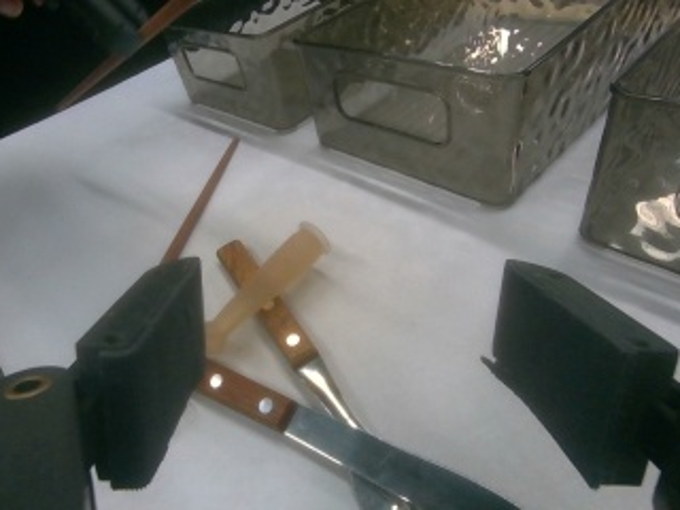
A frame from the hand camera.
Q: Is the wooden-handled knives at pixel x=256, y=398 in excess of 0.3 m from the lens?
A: no
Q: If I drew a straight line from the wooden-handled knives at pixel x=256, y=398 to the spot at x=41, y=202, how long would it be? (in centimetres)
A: 28.1 cm
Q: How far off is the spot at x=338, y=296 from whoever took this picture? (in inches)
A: 9.1 in
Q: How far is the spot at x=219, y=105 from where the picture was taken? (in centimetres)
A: 40.6 cm
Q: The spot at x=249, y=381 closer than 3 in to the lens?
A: no
